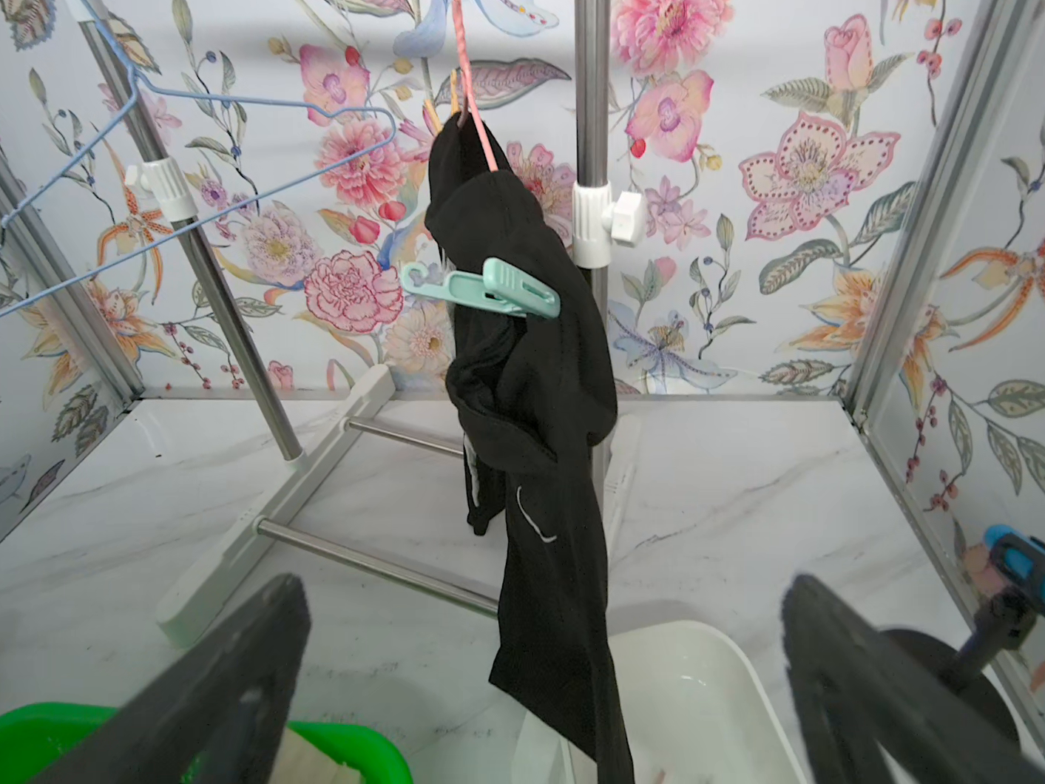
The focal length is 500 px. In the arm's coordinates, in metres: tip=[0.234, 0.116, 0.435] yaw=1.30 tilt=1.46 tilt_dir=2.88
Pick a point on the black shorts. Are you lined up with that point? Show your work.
Black shorts: at (540, 373)
Where the gripper would land if lowered vertically: below the picture
Error right in the picture ≈ -0.005 m
Error up in the picture ≈ 0.119 m
Picture right, in the arm's axes = (cos(yaw), sin(yaw)) = (cos(1.30), sin(1.30)) = (0.267, 0.964)
Picture up, in the arm's axes = (-sin(yaw), cos(yaw)) = (-0.964, 0.267)
Move = error right · picture right + error up · picture up = -0.005 · (0.267, 0.964) + 0.119 · (-0.964, 0.267) = (-0.116, 0.027) m
Target = tip + move = (0.234, 0.116) + (-0.116, 0.027) = (0.118, 0.143) m
Length of the move = √((-0.116)² + 0.027²) = 0.119 m
Lined up (within 0.02 m)? 0.119 ≥ 0.02, so no
